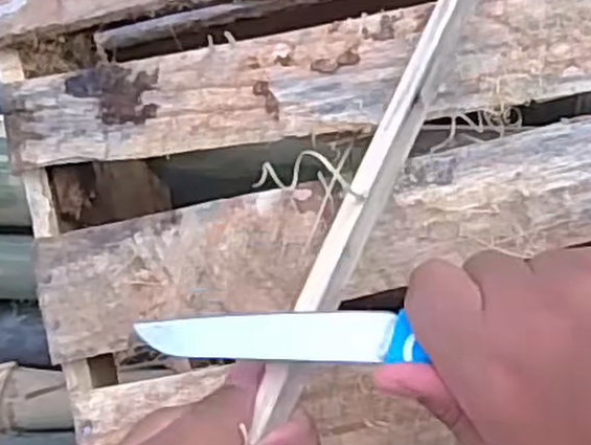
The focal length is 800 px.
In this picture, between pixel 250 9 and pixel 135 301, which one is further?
pixel 250 9

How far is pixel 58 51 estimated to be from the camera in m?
0.377

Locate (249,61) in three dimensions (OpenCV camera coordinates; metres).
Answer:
(-0.021, -0.075, 0.369)

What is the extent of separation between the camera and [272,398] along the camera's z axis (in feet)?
0.934

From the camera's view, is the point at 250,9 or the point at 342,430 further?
the point at 250,9

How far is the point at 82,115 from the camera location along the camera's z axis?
1.201 feet

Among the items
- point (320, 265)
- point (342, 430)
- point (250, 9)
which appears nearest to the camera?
point (320, 265)

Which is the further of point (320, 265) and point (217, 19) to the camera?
point (217, 19)

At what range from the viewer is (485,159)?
1.190ft

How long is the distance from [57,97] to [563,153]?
23.4cm

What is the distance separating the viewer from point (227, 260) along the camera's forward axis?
357 mm

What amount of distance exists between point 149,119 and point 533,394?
8.33 inches

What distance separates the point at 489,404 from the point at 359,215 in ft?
0.296

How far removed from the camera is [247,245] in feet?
1.175

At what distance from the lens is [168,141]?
0.366 m

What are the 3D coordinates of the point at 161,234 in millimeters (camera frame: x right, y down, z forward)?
(-60, 5, 359)

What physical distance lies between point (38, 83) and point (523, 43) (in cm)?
22.5

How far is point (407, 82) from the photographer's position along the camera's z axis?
0.323 metres

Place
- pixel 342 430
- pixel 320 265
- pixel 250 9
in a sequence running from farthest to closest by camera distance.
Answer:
pixel 250 9 > pixel 342 430 > pixel 320 265

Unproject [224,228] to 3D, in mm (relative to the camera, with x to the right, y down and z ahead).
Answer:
(-32, 3, 359)

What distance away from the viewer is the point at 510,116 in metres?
0.364

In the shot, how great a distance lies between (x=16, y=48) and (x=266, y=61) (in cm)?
12.0

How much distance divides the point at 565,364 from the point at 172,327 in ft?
0.436
